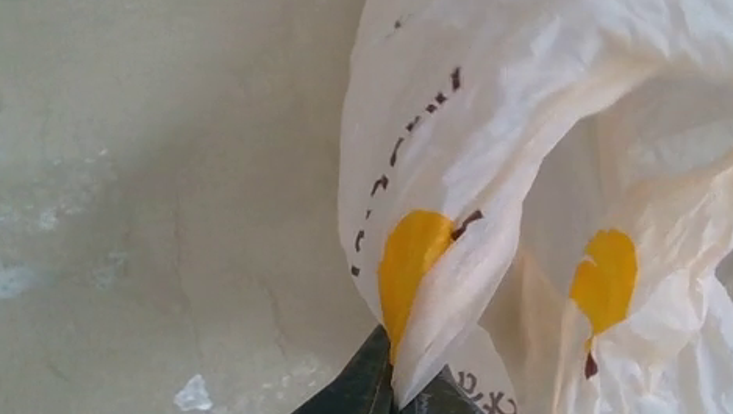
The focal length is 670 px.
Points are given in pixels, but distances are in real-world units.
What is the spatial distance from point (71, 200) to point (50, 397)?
82mm

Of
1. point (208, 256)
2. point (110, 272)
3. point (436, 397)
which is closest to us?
point (436, 397)

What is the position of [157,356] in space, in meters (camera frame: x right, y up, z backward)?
(-0.093, -0.068, -0.311)

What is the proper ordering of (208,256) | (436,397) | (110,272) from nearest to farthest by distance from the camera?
(436,397)
(110,272)
(208,256)

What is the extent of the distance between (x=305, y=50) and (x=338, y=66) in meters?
0.02

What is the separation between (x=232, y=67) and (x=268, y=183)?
59 millimetres

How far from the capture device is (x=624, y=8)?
0.13 metres

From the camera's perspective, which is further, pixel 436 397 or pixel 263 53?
pixel 263 53

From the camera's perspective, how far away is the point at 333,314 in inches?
14.04

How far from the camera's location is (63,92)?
300mm

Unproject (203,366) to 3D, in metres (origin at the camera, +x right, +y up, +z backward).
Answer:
(-0.075, -0.075, -0.321)

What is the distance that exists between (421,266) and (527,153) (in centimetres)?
2.9

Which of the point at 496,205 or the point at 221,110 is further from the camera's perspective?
the point at 221,110

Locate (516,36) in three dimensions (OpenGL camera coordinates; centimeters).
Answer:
(2.8, 3.2, -12.5)

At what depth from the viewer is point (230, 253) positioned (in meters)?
0.33

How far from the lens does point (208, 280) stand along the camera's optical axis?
325mm

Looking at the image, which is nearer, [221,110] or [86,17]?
[86,17]

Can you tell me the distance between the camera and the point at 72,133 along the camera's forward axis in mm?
300

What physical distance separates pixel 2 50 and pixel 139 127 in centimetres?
5.9

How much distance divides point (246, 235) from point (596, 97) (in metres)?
0.23

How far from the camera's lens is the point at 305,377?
34.6 cm

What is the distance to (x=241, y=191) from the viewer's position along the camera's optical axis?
336 mm

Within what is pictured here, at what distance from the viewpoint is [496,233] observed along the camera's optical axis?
0.12m
